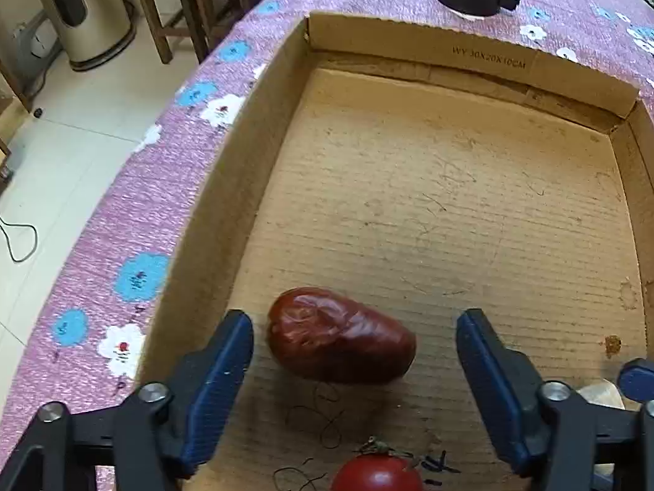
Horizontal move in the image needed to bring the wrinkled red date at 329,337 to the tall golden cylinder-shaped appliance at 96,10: left.
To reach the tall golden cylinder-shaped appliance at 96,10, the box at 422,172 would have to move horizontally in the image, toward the left.
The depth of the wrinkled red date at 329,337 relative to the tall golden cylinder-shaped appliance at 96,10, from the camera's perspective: closer.
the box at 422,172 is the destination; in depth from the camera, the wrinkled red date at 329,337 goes farther
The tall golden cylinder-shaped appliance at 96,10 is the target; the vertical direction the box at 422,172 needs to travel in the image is up.
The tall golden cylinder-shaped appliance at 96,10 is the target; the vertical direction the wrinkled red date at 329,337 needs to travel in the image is up.
